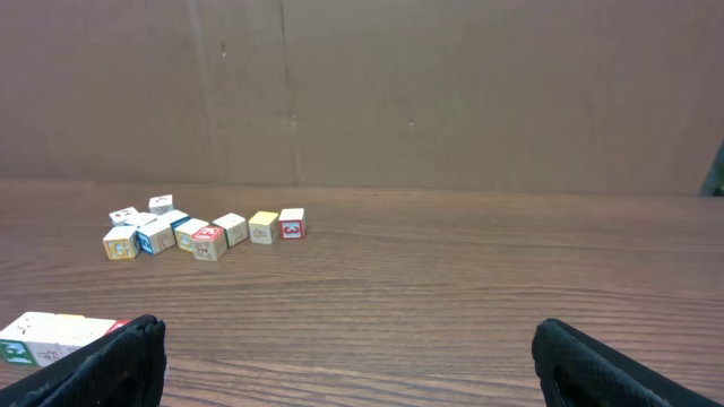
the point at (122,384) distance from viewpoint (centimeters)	7
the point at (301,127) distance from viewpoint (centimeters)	60
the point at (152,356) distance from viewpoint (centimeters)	8
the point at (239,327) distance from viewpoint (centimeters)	34
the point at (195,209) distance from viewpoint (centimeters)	57
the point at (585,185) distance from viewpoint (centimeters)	59
